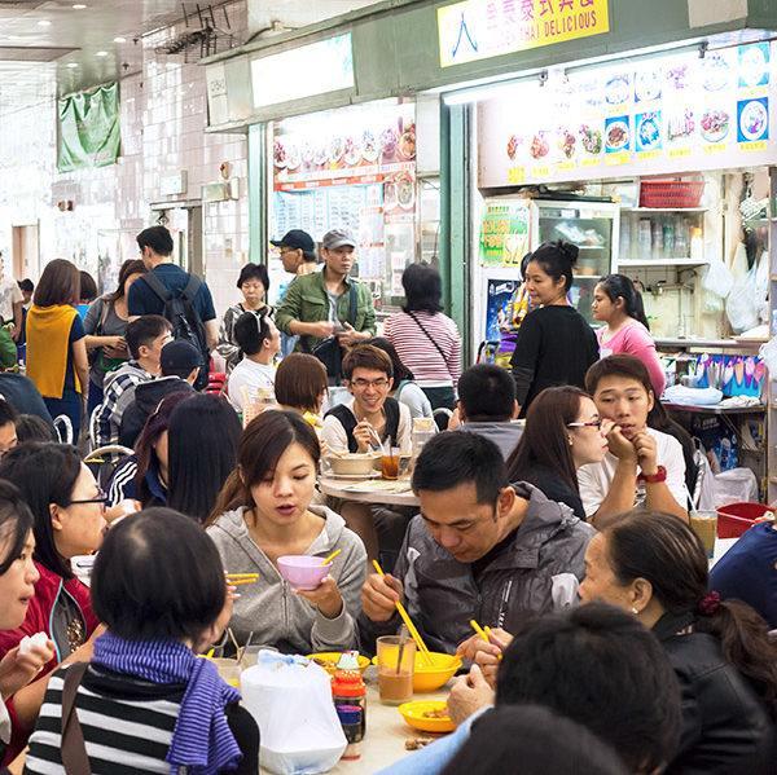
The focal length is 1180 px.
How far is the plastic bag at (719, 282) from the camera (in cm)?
1030.5
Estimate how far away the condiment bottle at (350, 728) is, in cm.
273.2
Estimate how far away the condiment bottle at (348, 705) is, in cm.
277.3
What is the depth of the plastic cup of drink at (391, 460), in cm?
592.2
